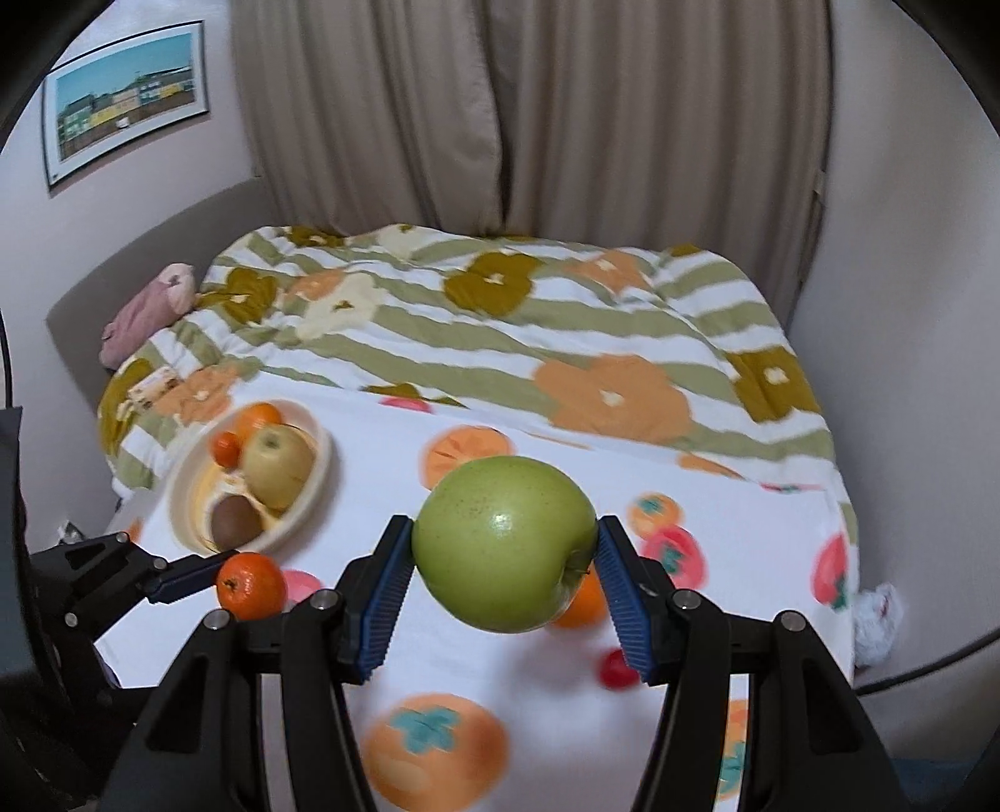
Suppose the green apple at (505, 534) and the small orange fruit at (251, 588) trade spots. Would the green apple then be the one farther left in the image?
Yes.
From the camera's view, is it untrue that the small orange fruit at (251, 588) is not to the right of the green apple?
No.
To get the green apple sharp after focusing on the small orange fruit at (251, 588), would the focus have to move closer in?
Yes.
